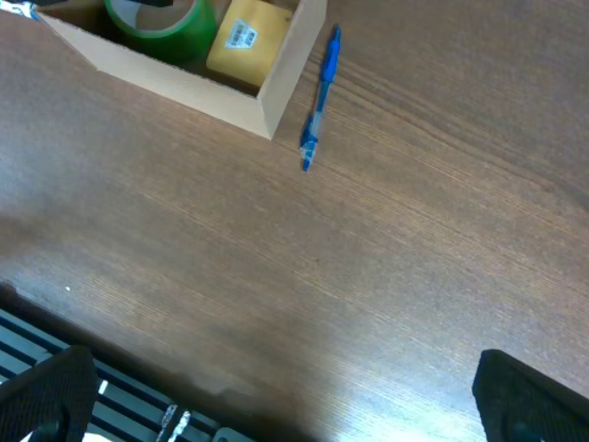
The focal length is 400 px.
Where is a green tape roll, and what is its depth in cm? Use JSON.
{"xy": [177, 43], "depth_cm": 36.4}
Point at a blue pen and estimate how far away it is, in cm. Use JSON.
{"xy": [333, 50], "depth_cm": 38.4}
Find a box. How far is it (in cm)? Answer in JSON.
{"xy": [190, 85], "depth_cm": 31.7}
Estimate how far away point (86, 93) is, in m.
0.399
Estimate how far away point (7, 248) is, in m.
0.391
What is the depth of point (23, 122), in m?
0.399
